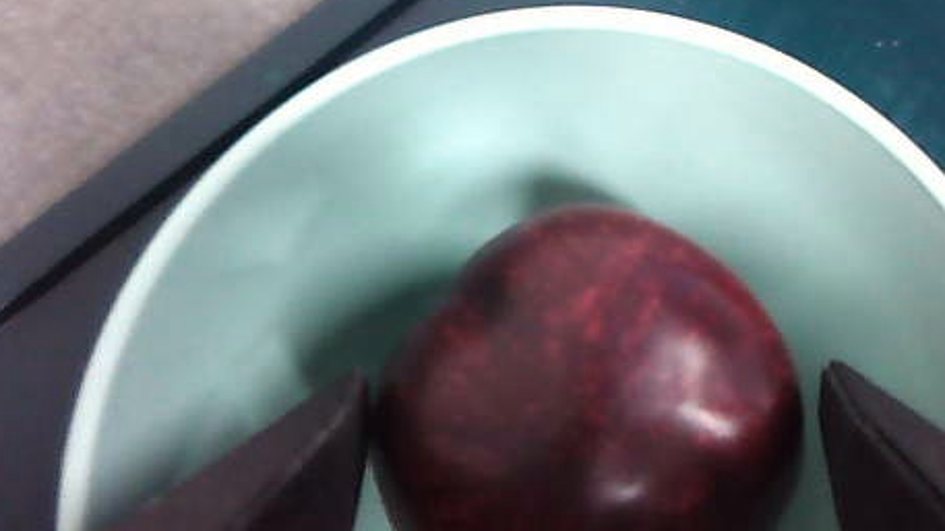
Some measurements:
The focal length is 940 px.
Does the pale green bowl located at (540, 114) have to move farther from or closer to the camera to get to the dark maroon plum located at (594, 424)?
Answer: closer
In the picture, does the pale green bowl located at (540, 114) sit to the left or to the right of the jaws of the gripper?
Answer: left
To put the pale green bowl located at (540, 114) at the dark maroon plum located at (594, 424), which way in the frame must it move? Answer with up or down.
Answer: down
